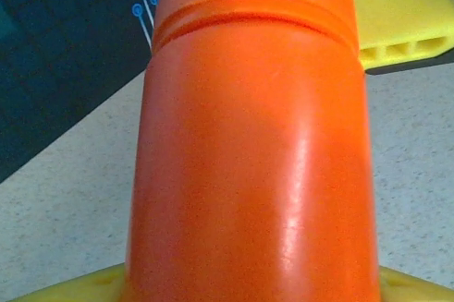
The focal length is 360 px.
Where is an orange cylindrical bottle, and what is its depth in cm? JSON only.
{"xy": [253, 265], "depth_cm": 5.5}
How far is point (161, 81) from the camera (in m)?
0.069
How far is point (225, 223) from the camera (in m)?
0.056
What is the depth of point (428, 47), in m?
0.125
